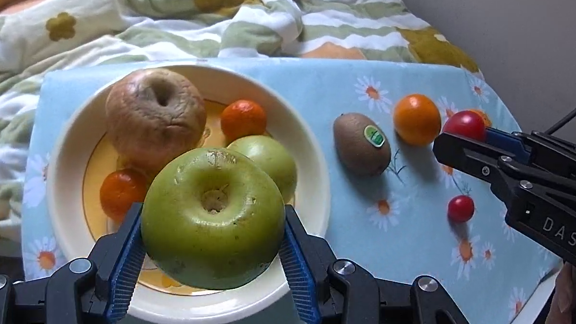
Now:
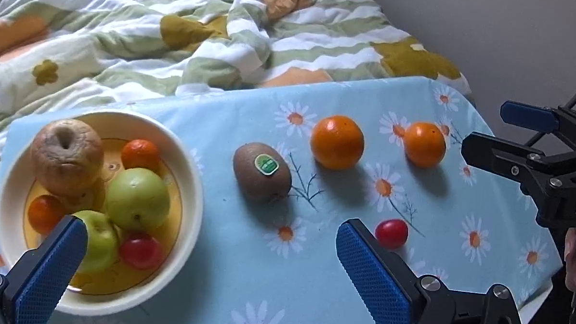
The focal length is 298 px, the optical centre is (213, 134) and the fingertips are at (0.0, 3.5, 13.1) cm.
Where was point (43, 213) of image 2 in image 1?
[125, 189]
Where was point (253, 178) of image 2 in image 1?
[363, 150]
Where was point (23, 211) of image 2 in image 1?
[82, 187]
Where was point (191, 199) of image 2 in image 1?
[312, 171]
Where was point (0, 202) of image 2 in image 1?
[54, 175]
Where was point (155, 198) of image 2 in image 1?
[285, 169]
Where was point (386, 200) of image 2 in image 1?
[450, 178]
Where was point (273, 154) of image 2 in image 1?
[376, 126]
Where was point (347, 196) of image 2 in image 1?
[423, 172]
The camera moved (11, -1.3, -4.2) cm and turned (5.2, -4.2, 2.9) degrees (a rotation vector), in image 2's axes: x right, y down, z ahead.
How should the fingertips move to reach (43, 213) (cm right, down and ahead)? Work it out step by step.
Match in image 1: (125, 189)
Lens distortion: too large to triangulate
Depth by eye ~ 21.9 cm
Right of the camera ~ -14.6 cm
Down from the camera ~ 6.8 cm
Offset = (right, down, depth) - fingertips = (-14.6, 6.8, 21.9) - (0.0, 3.5, 13.1) = (-14.6, 3.3, 8.8) cm
Between the fingers? no
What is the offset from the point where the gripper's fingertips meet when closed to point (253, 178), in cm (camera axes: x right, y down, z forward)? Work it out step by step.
Match in image 1: (363, 150)
Lens distortion: too large to triangulate
Depth by eye ~ 25.9 cm
Right of the camera = (x - centre x) * depth / focal length = (253 - 213) * 25.9 / 298 = 3.5 cm
Down from the camera = (y - centre y) * depth / focal length = (178 - 134) * 25.9 / 298 = 3.8 cm
Offset = (right, down, depth) - fingertips = (3.5, 3.8, 25.9) - (0.0, 3.5, 13.1) = (3.5, 0.3, 12.8) cm
Between the fingers? no
